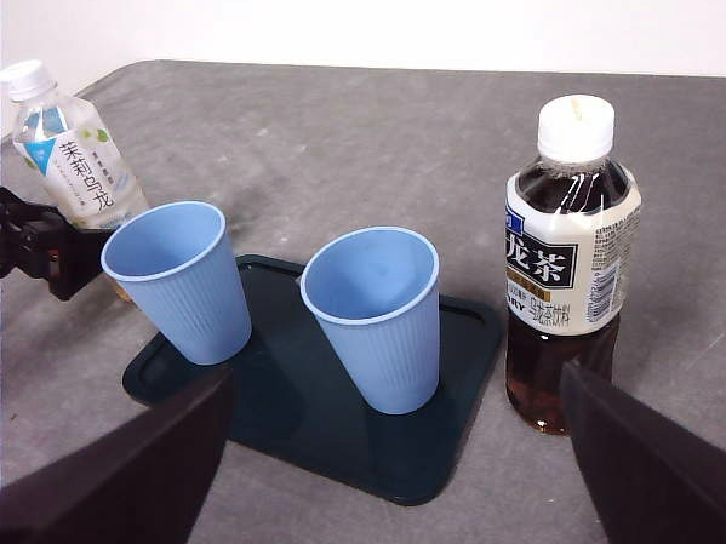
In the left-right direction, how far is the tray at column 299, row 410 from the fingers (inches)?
Left: 2.7 inches.

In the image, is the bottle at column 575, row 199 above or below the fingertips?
Above.

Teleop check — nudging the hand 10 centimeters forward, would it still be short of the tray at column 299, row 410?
Yes.

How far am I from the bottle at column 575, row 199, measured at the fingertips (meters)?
0.142 meters.

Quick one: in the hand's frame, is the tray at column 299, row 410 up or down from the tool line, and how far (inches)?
Down: 6.6 inches.

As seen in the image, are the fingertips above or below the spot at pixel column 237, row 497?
Above.

